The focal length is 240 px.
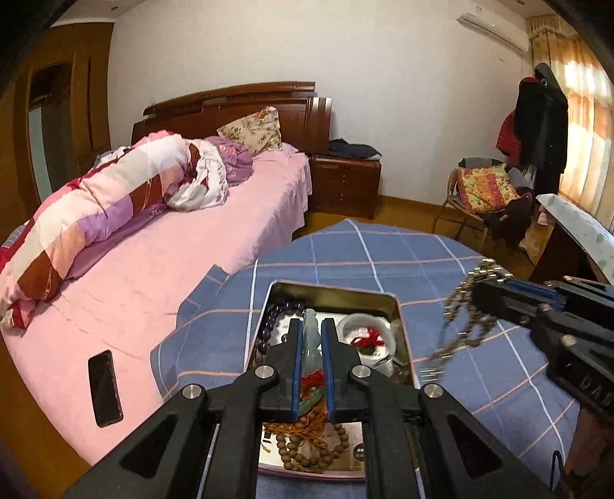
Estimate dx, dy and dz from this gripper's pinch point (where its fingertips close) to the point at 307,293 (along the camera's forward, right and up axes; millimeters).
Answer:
(145, -1, 2)

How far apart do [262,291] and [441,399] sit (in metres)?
0.274

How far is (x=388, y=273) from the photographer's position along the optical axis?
35.8 centimetres

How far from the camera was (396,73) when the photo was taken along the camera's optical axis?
1403 mm

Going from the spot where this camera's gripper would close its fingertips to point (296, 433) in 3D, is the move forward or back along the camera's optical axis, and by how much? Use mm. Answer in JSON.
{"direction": "forward", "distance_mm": 28}

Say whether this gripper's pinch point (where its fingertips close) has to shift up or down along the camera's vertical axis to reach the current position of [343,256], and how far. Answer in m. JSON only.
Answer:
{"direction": "up", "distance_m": 0.048}

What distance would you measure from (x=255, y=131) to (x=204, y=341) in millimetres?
1657

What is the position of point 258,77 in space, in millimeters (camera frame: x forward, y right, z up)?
(1543, -442, 1627)

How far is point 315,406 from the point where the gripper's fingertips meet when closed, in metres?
0.094

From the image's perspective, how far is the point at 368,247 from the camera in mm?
409

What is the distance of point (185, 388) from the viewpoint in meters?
0.065

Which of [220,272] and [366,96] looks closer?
[220,272]

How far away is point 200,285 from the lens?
51.1 centimetres

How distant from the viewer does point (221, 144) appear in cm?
112.4

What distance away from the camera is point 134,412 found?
0.850ft

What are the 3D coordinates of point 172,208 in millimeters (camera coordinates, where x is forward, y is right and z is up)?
(852, -571, 236)

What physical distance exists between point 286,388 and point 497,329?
356 millimetres

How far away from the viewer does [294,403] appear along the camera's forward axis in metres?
0.068

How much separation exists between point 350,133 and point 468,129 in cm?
116.1

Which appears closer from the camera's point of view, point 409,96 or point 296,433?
point 296,433

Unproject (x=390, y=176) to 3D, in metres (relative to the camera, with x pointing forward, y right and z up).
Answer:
(1.996, 0.751, 0.817)

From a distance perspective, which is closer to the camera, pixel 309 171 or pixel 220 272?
pixel 220 272

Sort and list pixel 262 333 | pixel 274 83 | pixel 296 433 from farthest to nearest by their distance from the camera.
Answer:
pixel 274 83 → pixel 262 333 → pixel 296 433

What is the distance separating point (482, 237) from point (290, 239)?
3.615 ft

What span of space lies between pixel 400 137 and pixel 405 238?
181.1 centimetres

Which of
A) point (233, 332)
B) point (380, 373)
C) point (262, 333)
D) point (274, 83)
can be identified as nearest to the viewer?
point (380, 373)

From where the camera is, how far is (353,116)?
170.9cm
